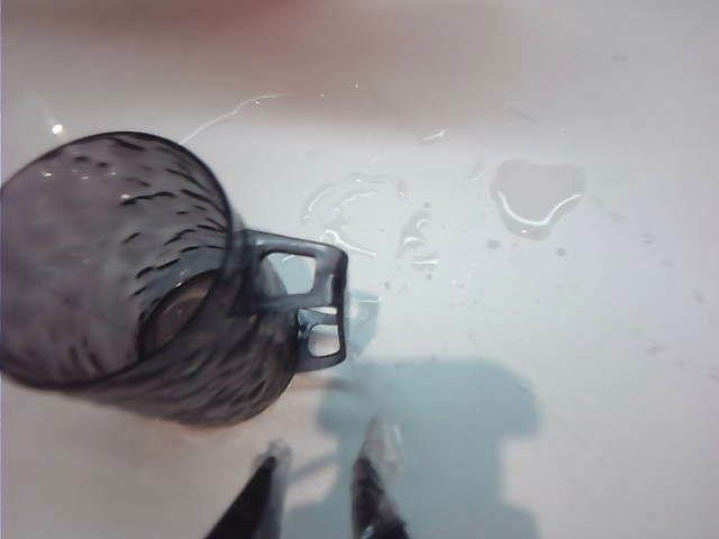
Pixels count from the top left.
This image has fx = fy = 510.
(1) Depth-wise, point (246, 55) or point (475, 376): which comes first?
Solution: point (475, 376)
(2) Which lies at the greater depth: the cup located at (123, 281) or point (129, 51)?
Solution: point (129, 51)
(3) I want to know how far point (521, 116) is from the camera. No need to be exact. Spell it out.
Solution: twenty-six centimetres
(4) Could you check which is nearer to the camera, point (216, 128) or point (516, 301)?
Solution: point (516, 301)
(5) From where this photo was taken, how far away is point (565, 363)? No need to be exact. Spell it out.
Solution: twenty-one centimetres
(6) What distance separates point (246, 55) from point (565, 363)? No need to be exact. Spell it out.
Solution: twenty-four centimetres
